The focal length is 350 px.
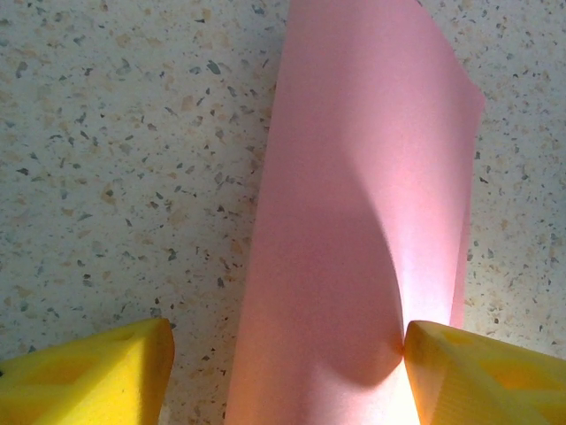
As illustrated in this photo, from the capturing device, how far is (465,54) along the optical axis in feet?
0.45

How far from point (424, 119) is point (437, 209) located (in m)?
0.03

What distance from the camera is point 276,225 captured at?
9.8cm

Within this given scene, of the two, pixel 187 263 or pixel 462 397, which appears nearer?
pixel 462 397

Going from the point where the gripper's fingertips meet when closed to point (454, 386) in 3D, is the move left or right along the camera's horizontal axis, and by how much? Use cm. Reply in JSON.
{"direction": "right", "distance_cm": 3.3}

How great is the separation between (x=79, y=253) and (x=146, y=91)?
52 millimetres

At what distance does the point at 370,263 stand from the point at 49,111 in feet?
0.34

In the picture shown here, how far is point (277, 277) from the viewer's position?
0.317ft

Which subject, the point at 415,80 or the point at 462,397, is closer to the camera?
the point at 462,397

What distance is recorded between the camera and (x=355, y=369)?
97 millimetres

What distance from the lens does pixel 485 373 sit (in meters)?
0.07

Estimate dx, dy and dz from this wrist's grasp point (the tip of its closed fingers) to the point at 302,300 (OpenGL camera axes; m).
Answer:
(0.004, 0.010, -0.002)

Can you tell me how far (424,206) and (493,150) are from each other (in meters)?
0.05

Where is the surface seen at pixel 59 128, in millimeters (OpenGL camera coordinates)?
(-65, 24, -99)

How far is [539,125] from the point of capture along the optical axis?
144mm

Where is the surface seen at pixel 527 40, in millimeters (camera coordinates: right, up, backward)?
(104, 73, -145)

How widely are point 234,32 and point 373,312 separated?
0.10 meters

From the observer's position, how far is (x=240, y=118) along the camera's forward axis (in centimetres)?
11.2

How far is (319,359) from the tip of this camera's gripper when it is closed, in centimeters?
1.2

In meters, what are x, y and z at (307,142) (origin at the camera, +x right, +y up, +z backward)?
(0.007, 0.020, -0.099)

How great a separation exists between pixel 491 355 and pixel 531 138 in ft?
0.36

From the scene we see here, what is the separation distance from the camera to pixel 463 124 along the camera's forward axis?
12.6cm

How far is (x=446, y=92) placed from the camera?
0.12 meters

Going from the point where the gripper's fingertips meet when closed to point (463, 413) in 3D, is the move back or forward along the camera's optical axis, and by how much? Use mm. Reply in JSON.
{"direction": "back", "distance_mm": 29}
